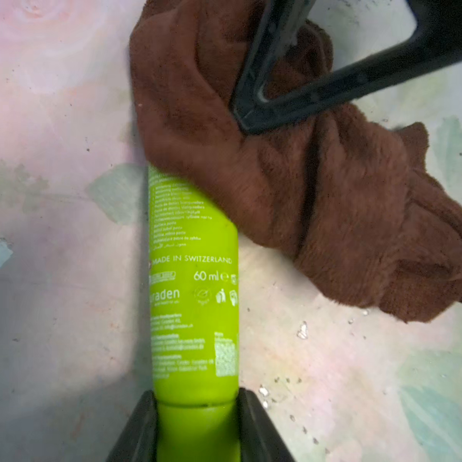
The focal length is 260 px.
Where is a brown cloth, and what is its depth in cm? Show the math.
Pixel: (325, 188)
Opposite edges: (255, 242), (356, 108)
Apparent size = sqrt((356 - 255)^2 + (242 - 108)^2) = 168 px
Physical size ≈ 6.3 cm
Distance from the camera = focal length * physical size / apparent size = 260 * 6.3 / 168 = 9.8 cm
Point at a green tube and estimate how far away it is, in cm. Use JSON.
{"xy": [194, 295], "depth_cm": 8.7}
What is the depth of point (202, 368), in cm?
8.2
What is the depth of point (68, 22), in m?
0.142
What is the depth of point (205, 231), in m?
0.091
